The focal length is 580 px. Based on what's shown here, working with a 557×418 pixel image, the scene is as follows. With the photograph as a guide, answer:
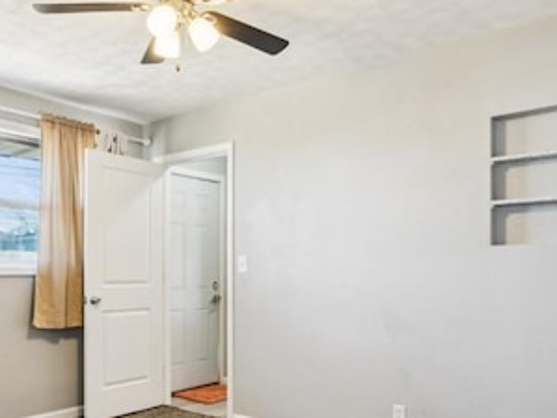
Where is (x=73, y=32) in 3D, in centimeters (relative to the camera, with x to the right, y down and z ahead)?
(-110, -93, 309)

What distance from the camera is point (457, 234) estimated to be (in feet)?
10.7

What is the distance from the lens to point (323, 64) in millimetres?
3655

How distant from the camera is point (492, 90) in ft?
10.7

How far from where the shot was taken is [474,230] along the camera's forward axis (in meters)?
3.22

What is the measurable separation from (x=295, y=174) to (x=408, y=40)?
3.66 feet

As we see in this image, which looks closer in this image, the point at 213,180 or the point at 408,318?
the point at 408,318

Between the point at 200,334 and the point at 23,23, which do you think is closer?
the point at 23,23

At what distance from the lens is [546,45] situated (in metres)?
3.10

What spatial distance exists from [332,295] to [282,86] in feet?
4.82

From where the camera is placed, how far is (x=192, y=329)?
5382mm

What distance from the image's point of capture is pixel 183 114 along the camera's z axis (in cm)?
466

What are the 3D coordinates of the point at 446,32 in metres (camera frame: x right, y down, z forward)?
(0.88, -0.93, 3.26)

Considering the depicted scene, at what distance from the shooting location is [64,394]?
13.4ft

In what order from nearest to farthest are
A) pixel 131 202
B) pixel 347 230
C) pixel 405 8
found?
pixel 405 8, pixel 347 230, pixel 131 202

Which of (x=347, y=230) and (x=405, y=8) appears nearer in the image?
(x=405, y=8)

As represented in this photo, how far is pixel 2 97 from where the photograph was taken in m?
3.88

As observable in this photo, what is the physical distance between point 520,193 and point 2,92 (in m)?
3.32

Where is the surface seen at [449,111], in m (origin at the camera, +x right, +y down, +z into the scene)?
(0.95, -0.53, 3.38)

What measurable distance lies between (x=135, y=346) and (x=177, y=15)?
2.80 metres

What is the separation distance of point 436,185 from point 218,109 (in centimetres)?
183

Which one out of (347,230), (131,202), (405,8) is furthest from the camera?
(131,202)

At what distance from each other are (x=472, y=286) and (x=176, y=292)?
288 centimetres
